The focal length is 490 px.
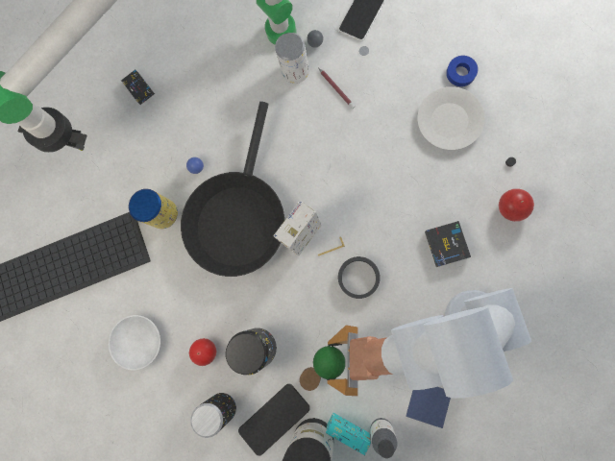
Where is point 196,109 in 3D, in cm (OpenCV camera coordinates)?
(-27.2, -29.6, 119.4)

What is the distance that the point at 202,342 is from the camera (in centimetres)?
106.4

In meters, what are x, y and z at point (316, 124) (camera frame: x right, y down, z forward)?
(0.022, -0.253, 1.161)

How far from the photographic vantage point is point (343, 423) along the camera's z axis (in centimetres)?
101.7

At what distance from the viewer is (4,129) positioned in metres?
1.233

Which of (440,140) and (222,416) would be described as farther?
(440,140)

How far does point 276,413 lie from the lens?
3.494ft

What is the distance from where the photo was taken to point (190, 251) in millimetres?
1103

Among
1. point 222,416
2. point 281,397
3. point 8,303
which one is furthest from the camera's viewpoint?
point 8,303

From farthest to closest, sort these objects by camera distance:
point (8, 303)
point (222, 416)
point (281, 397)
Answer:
point (8, 303), point (281, 397), point (222, 416)

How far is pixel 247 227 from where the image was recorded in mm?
1136

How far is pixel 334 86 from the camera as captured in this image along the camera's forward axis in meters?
1.160

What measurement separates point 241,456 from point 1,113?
2.677 ft

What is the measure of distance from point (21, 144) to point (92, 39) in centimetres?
32.1

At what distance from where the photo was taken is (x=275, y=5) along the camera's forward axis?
3.476 feet

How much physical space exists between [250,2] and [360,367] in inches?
36.24

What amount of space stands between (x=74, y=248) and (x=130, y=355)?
289 millimetres

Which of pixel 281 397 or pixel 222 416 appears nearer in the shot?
pixel 222 416

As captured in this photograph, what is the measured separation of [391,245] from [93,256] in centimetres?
69.7

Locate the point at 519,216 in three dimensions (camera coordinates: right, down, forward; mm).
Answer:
(450, -30, 1035)

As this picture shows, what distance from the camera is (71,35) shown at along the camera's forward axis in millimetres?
755

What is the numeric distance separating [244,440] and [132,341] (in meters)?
0.340
